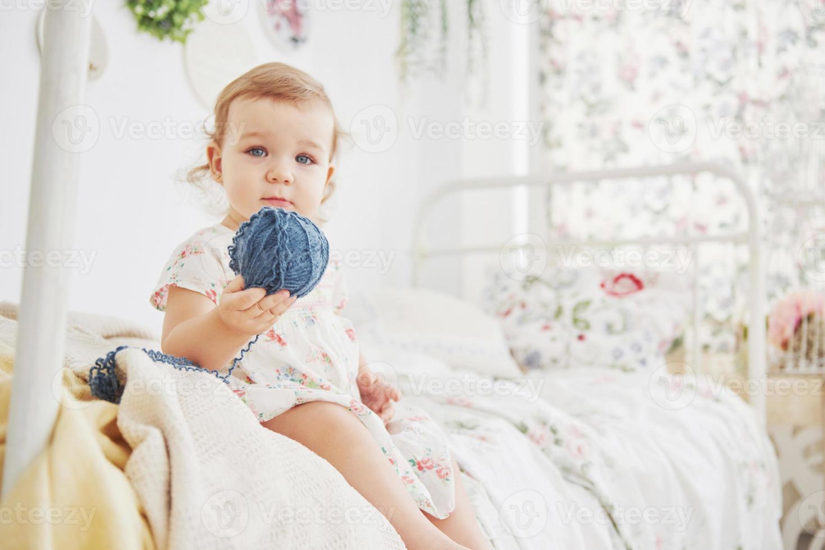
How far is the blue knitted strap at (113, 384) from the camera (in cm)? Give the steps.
Endpoints: (86, 378), (250, 349)
Actual size ~ 15.0 cm
Size in the image = sqrt((250 - 86)**2 + (378 - 349)**2) = 167 px
Focal length ~ 750 px
Distance = focal length * actual size / size in the image = 750 * 15.0 / 167 = 67.4 cm
